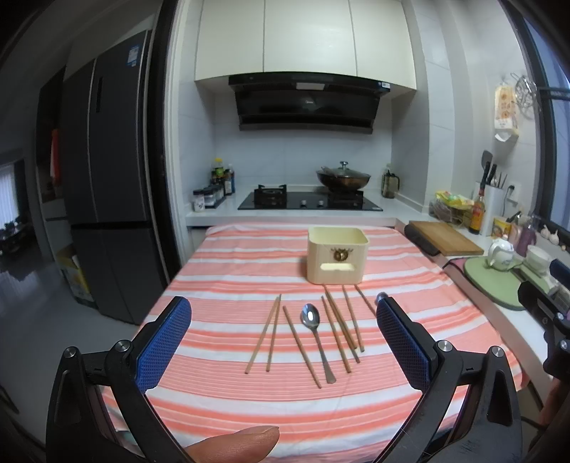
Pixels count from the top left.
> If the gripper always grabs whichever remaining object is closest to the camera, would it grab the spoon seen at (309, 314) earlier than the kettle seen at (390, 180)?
yes
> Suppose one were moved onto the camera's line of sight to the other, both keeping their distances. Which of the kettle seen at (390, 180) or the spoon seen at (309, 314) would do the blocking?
the spoon
